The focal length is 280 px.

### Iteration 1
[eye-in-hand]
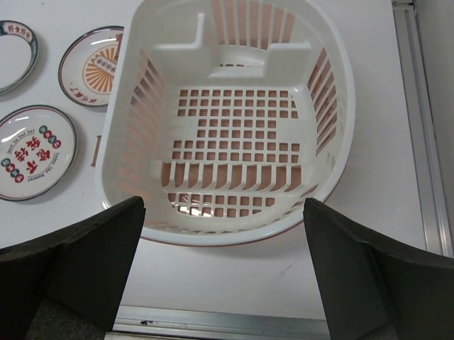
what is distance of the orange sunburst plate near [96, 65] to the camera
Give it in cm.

59.7

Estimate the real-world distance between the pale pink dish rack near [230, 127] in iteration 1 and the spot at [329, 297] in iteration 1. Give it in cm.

43.3

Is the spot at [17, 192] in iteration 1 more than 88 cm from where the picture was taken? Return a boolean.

false


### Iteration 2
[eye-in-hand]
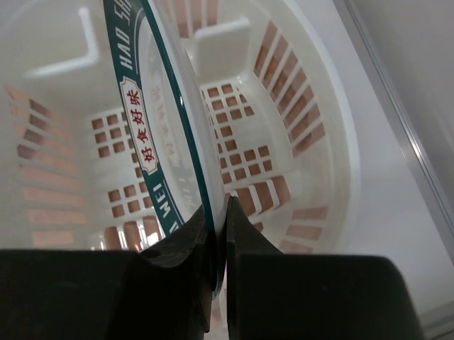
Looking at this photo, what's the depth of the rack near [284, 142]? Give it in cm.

39.4

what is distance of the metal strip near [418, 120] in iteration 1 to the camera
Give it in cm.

52.5

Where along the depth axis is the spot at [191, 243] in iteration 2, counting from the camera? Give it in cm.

8.4


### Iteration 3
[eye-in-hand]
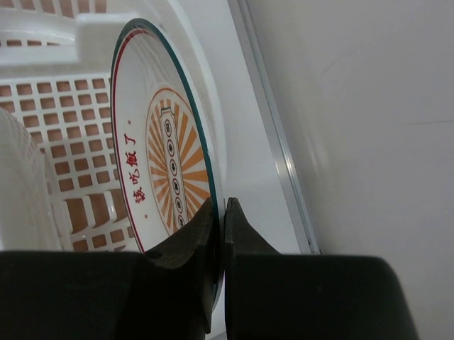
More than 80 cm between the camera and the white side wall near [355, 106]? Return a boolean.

false

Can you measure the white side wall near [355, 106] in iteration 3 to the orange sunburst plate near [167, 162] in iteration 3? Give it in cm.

32.1

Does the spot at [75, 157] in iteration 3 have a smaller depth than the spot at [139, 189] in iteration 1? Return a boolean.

true

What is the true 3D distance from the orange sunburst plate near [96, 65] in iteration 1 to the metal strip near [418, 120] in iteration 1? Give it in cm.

66.7

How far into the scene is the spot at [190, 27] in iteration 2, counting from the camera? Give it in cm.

38.6

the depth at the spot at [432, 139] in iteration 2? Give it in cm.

44.7

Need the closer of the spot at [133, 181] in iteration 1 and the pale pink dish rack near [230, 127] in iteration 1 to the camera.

spot at [133, 181] in iteration 1

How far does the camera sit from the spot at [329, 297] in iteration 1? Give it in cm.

10.9

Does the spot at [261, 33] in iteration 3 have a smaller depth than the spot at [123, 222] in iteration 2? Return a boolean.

false

